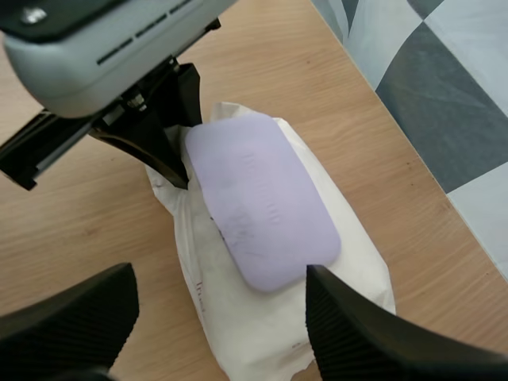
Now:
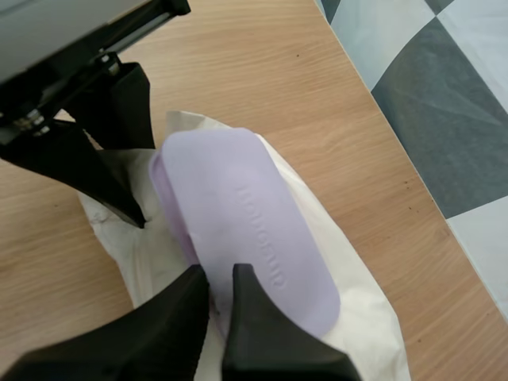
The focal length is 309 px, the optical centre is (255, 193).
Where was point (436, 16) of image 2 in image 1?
[423, 20]
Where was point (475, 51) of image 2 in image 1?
[457, 47]
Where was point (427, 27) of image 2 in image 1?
[417, 30]
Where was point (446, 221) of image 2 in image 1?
[446, 196]
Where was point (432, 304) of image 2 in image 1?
[435, 264]
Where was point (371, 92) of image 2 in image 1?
[375, 89]
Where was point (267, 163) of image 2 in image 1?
[284, 140]
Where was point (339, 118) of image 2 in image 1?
[346, 112]
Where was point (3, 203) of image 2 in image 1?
[88, 184]
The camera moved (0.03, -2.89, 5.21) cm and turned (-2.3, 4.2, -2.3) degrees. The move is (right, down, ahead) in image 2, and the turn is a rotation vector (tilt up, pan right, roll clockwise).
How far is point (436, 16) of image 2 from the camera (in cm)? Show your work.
In image 1: (423, 20)
Lens distortion: small
With the camera's turn undone = (423, 20) rotated by (2.3, -4.2, 2.3) degrees = (405, 17)
Parallax in x = 405 - 436 = -31 px
Pixels from centre = 405 - 255 = 150 px
Depth = (focal length · move right - pixels from centre · move ahead) / parallax = (309 · 0.03 - 150 · 5.21) / (-31) = (9.27 - 781.5) / (-31) = -772.23 / (-31) = 24.9 cm
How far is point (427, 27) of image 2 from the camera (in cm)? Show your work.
In image 1: (417, 30)
Lens distortion: small
With the camera's turn undone = (417, 30) rotated by (2.3, -4.2, 2.3) degrees = (399, 26)
Parallax in x = 399 - 427 = -28 px
Pixels from centre = 399 - 255 = 144 px
Depth = (focal length · move right - pixels from centre · move ahead) / parallax = (309 · 0.03 - 144 · 5.21) / (-28) = (9.27 - 750.24) / (-28) = -740.97 / (-28) = 26.5 cm
